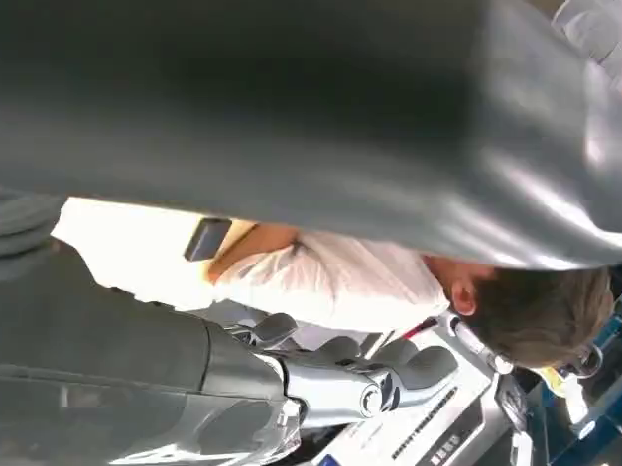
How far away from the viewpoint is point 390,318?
0.67m

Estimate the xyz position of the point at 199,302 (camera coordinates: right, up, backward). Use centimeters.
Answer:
(-19.0, -12.1, -75.7)

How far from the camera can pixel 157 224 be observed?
0.56 m

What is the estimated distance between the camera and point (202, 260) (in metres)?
0.65

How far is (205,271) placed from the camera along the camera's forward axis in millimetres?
703

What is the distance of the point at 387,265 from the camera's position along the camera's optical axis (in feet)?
2.22

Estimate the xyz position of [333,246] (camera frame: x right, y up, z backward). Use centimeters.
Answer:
(3.8, -2.2, -69.9)

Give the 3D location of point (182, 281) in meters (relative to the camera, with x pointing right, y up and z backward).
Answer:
(-0.197, -0.074, -0.678)

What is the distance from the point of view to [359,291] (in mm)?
659

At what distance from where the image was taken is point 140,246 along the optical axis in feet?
1.84

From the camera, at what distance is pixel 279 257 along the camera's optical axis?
0.69 m

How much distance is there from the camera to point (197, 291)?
730 millimetres
